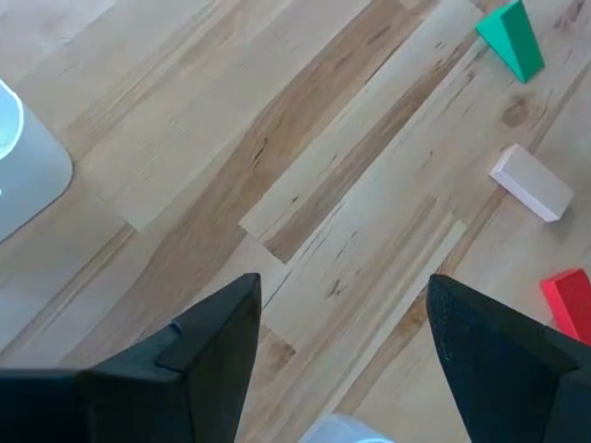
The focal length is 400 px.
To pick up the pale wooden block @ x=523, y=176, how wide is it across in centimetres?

Approx. 3.2cm.

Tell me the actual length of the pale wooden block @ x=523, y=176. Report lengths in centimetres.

Approx. 6.4cm.

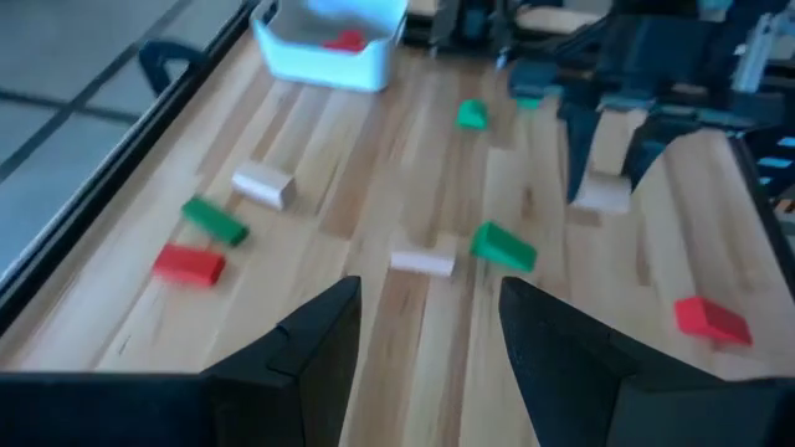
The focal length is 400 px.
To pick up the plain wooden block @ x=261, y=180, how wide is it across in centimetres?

Approx. 3.8cm.

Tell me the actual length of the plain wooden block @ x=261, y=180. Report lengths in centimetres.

Approx. 6.9cm.

